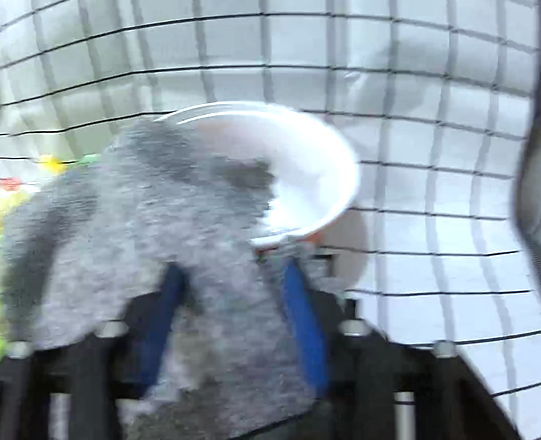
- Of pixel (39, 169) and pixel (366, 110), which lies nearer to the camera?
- Pixel (366, 110).
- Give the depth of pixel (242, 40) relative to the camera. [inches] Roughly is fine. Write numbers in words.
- Eight inches.
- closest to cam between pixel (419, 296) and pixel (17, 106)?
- Pixel (419, 296).
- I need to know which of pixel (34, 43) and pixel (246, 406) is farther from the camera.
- Pixel (34, 43).
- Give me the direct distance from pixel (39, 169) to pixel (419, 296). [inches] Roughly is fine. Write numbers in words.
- Fifteen inches.
